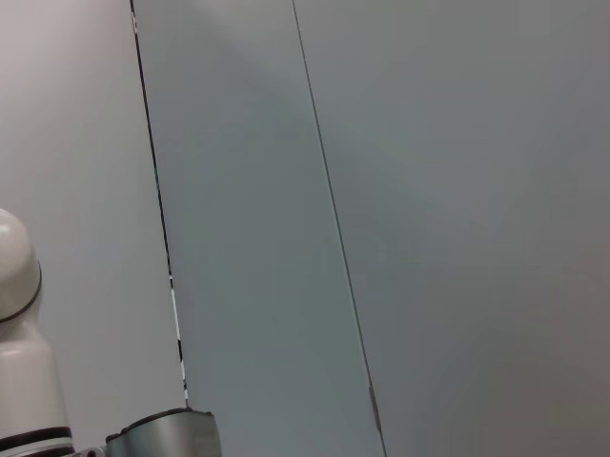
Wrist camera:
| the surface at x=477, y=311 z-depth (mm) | 538 |
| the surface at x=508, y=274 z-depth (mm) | 514 |
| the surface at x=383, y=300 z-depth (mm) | 620 |
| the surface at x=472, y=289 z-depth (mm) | 541 |
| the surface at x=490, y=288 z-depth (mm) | 527 |
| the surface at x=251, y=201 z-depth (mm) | 799 |
